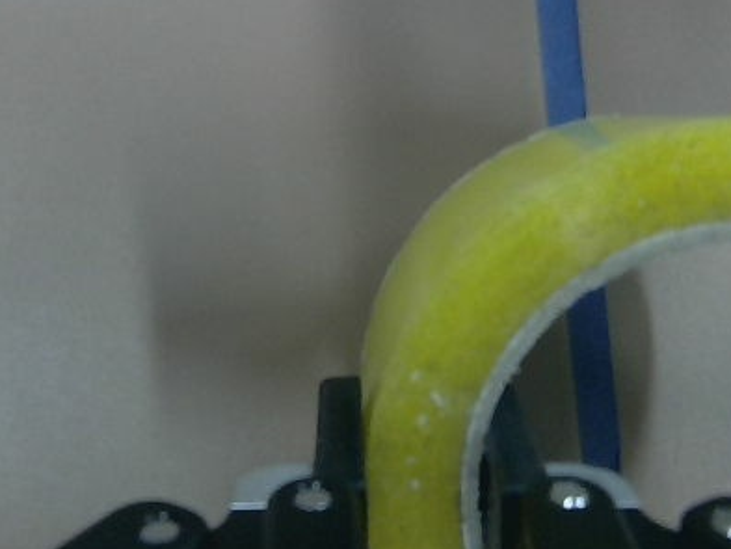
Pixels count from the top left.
(1) Find the depth of the point at x=361, y=408. No need to be exact.
Solution: Around 6 inches
(2) What is the depth value of the point at x=359, y=90? No need to be exact.
Solution: Around 7 inches
(3) I need to know which is nearer the camera, the point at x=372, y=175 or the point at x=493, y=321.
Solution: The point at x=493, y=321
